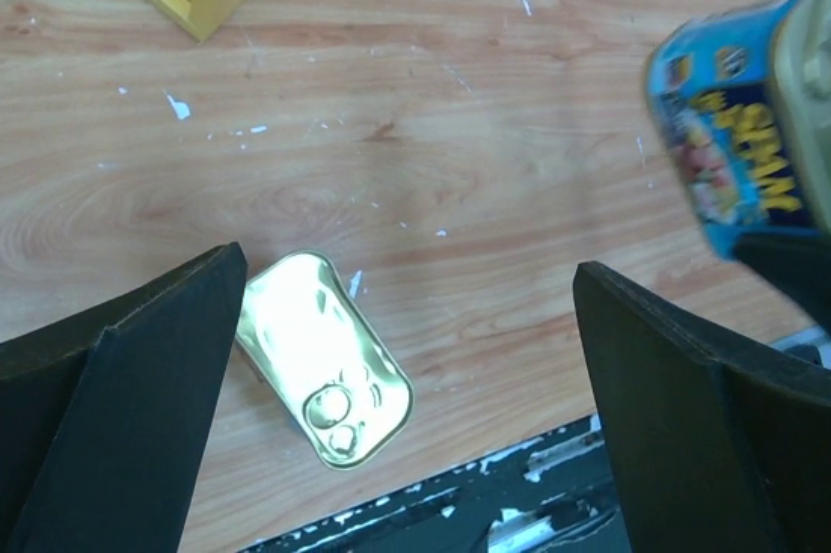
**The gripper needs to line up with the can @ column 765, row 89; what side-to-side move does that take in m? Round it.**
0.11 to the right

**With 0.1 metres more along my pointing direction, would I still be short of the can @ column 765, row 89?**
nope

